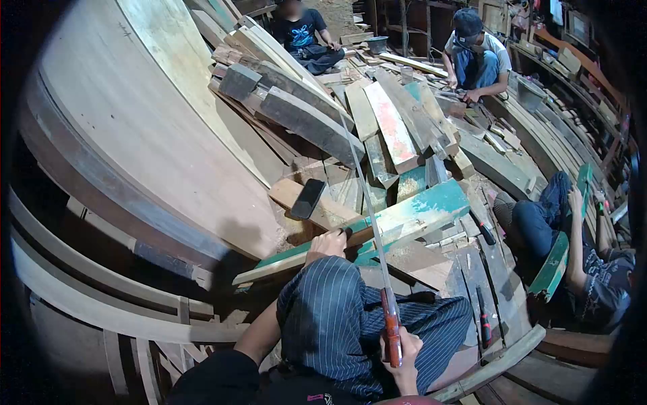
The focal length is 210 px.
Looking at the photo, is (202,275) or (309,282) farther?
(202,275)

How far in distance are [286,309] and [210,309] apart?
1.464ft

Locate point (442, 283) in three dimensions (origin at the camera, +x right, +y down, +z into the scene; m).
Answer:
(0.335, 0.243, 0.509)

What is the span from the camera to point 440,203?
499mm

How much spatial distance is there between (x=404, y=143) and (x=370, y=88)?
633mm

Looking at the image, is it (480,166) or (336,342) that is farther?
(480,166)

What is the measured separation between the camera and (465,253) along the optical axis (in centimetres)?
65.4

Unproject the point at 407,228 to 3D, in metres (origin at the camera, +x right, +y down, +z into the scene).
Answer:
(0.207, 0.073, 0.510)

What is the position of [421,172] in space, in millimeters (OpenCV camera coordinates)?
(315, -94, 643)

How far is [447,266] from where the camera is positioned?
1.703ft

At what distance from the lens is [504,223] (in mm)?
646

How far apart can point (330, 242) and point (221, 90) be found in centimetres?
68.5

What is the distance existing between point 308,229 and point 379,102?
0.729 meters

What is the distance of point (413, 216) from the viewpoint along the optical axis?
51.7 cm

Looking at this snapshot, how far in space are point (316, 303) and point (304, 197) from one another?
513 millimetres

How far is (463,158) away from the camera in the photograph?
70.1 centimetres

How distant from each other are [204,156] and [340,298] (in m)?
0.529

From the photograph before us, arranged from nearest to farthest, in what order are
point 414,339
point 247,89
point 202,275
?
point 414,339
point 247,89
point 202,275

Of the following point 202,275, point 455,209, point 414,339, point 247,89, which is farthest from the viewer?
point 202,275

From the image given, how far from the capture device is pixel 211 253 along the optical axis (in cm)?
65.8

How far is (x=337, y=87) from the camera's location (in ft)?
4.443

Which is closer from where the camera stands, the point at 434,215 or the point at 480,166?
the point at 434,215

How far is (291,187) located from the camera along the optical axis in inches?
32.69
